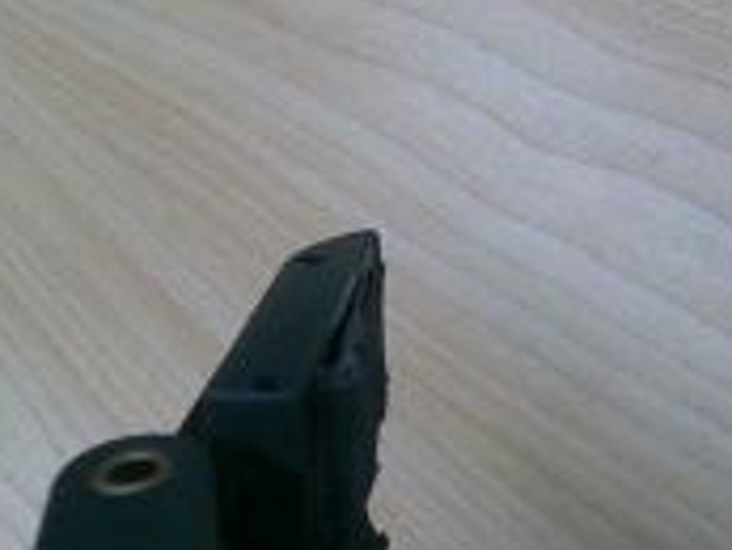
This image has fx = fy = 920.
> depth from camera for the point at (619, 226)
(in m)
0.168 m
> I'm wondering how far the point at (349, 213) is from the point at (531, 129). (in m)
0.040 m
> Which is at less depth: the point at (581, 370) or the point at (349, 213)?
the point at (581, 370)
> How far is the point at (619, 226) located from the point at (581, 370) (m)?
0.029 m
